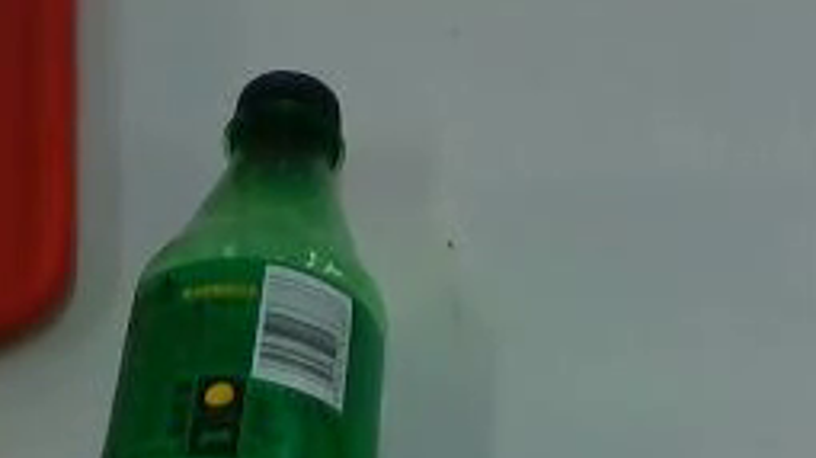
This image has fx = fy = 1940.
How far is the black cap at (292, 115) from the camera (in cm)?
51.2
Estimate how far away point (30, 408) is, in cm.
50.0
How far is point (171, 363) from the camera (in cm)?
43.4
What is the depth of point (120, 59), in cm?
58.3
